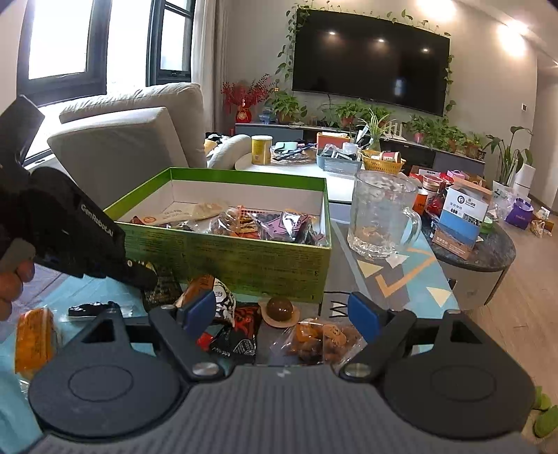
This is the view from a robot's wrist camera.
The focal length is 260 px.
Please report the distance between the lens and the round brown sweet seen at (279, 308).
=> The depth is 22.9 centimeters.
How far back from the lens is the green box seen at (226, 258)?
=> Roughly 24.2 centimeters from the viewpoint.
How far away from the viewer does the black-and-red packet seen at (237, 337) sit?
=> It's 20.3 centimeters away.
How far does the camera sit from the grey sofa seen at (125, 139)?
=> 58.3 centimeters, roughly.
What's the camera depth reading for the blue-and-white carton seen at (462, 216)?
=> I'd say 63.2 centimeters.
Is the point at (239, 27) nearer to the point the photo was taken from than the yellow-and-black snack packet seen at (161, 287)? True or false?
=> false
